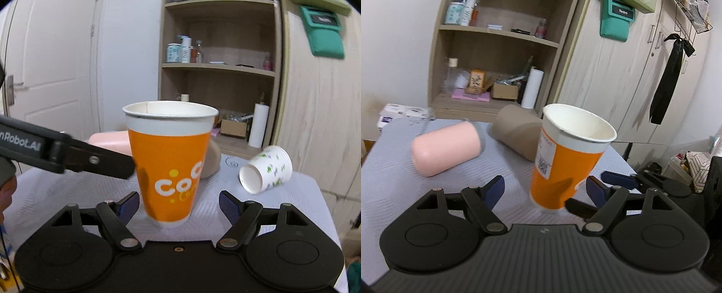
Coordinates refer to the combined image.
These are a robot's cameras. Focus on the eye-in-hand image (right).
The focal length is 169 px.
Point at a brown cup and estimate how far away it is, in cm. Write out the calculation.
Position in the image: (516, 133)
Edges: (509, 147), (532, 113)
Apparent size = √((532 - 509)² + (147 - 113)²) = 41 px
Real size ≈ 7.7 cm
Distance from the camera = focal length · real size / apparent size = 169 · 7.7 / 41 = 31.7 cm
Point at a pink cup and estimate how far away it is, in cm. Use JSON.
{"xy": [445, 149], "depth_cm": 20.7}
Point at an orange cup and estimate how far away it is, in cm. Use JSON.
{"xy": [564, 167], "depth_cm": 17.1}
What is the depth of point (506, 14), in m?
0.66
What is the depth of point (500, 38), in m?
0.73
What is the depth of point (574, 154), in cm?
16.0
